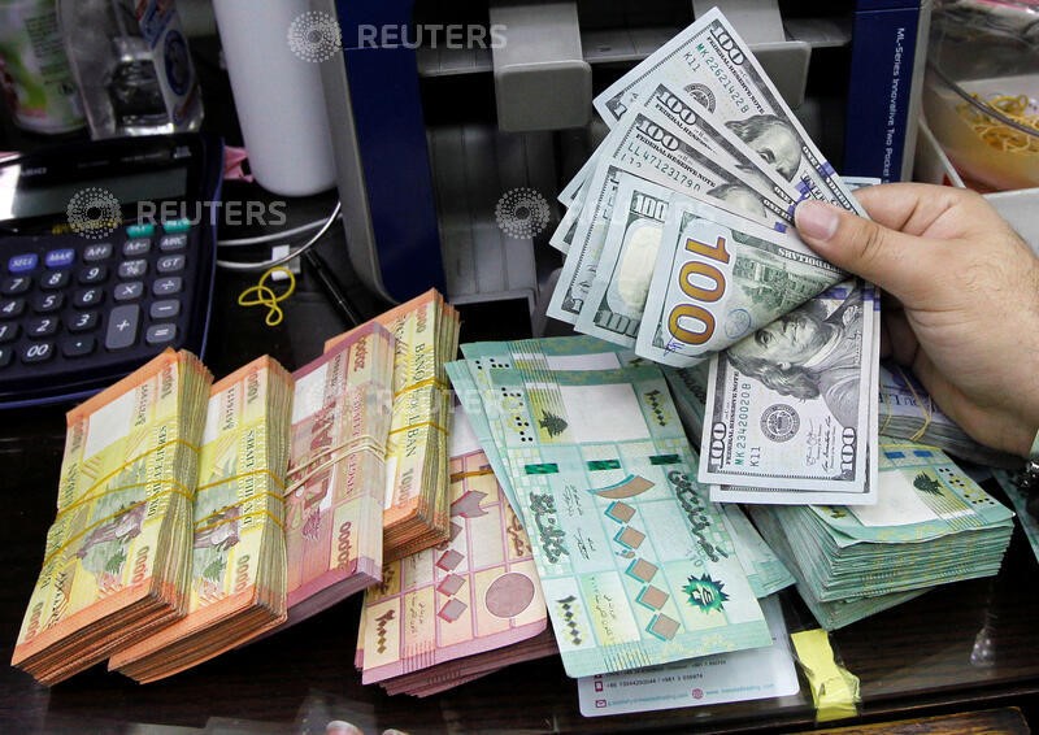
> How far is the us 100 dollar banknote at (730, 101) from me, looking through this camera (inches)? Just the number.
22.7
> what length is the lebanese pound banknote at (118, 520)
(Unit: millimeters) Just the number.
135
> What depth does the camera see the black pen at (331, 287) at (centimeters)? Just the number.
68.5
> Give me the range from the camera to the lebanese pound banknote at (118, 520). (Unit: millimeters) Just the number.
556
